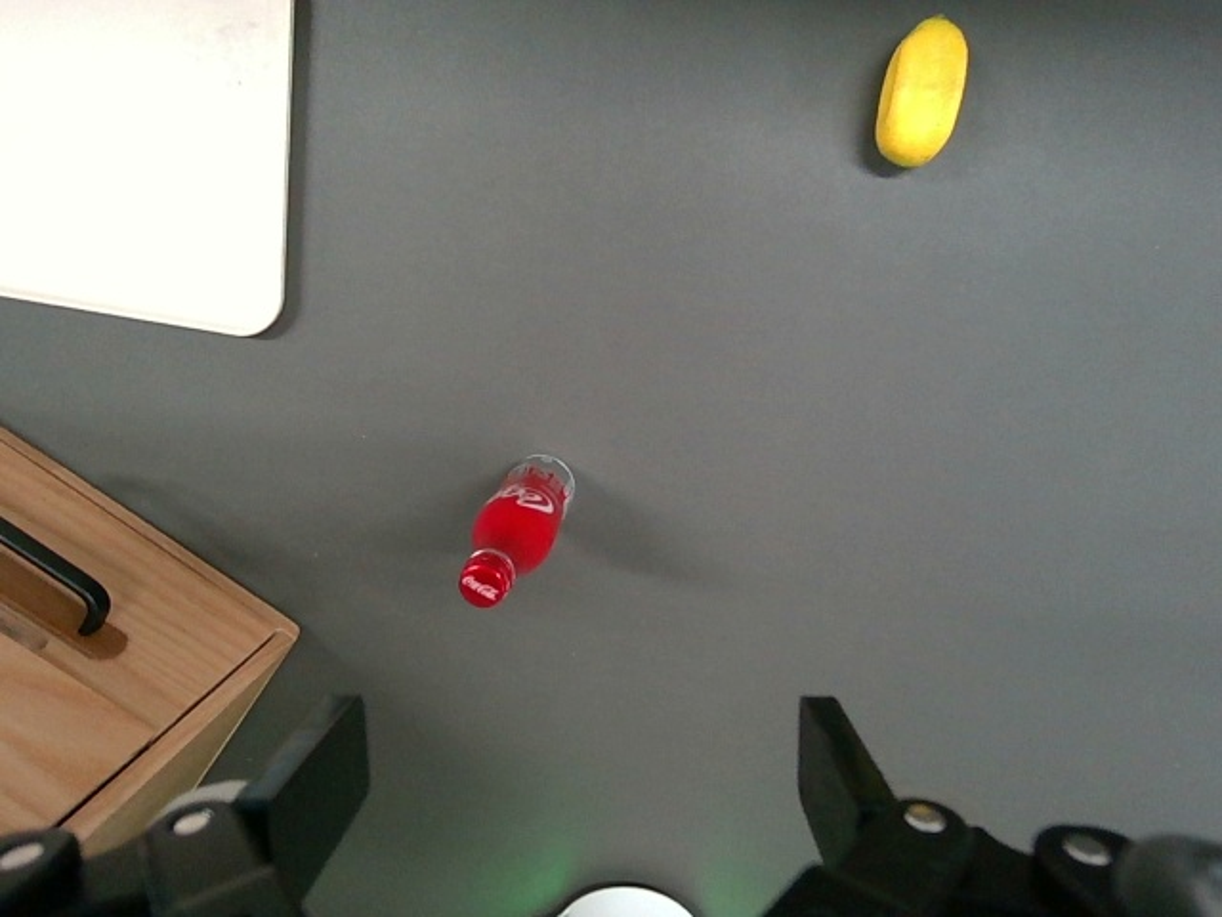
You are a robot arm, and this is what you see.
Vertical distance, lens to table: 0.561 m
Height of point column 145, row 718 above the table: 0.169 m
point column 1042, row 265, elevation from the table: 0.000 m
